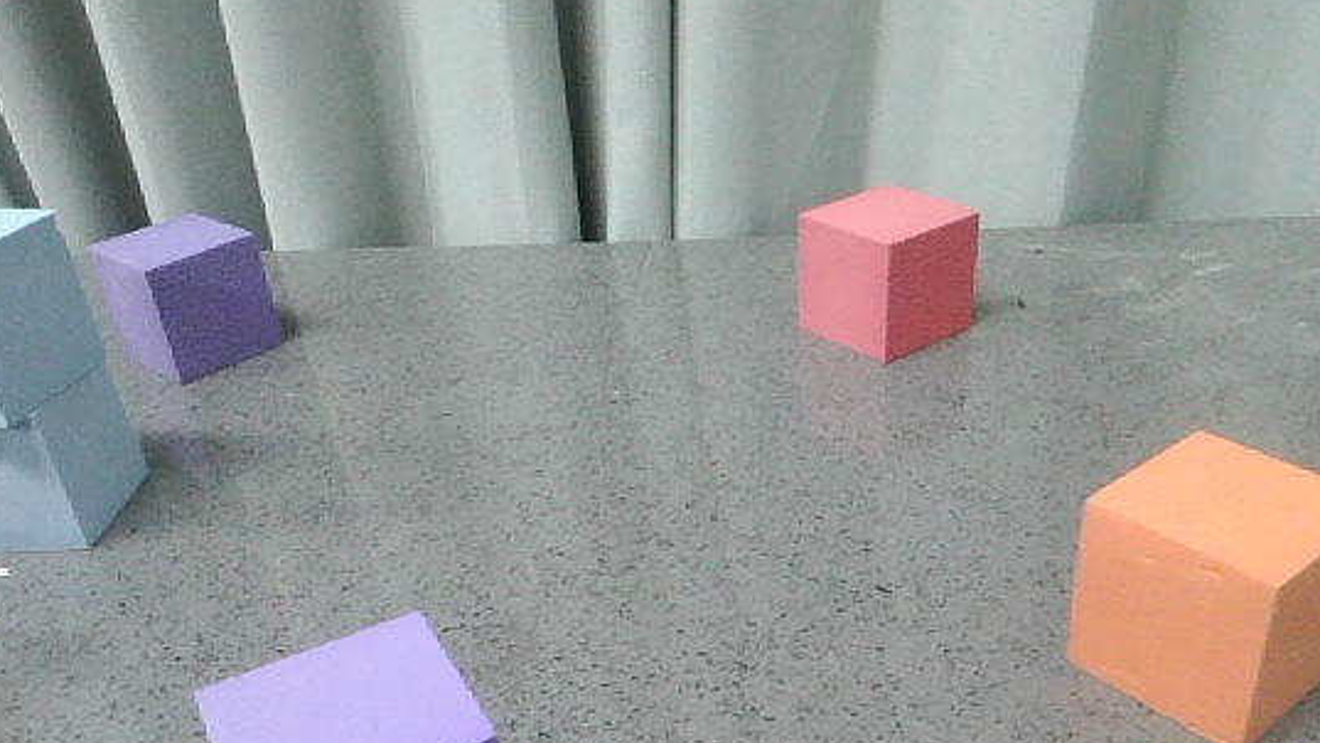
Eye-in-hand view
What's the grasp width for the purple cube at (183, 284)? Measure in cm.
7.8
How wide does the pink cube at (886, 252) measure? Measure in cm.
8.4
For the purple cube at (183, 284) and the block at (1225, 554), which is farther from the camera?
purple cube
